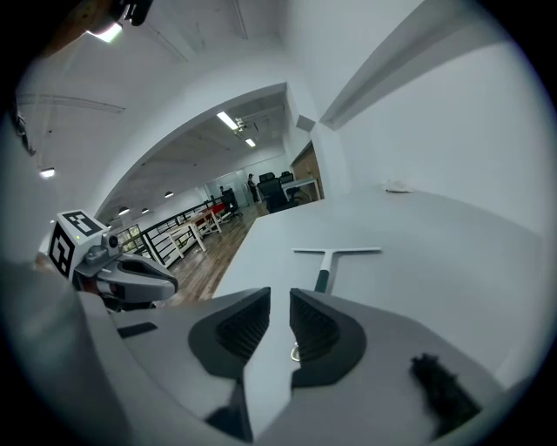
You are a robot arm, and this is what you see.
### Taking the spot at (342, 166) as the reference, how far behind it is the spot at (213, 167) in depth in metres? Tell me briefly.
About 3.83m further away.

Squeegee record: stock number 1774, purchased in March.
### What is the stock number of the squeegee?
The squeegee's stock number is 1774.

### Estimate the distance from the camera to the spot at (332, 156). (Unit: metres) Answer in a sentence.
It's roughly 1.36m from the lens.

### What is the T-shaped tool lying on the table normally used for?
Wiping water off smooth surfaces.

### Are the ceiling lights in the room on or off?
The ceiling lights are on.

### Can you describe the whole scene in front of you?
A white table stands beside a white wall, with a T-shaped tool lying on it and a small pale item near the wall. Two dark gripper fingers are in the foreground, and another gripper with black-and-white markers is on the left. Behind is a large room with a wooden floor, black chairs, tables and ceiling lights.

### Which object has the greater depth, the spot at (222, 205) or the squeegee at pixel (328, 260)? Answer in a sentence.
The spot at (222, 205) is the more distant one.

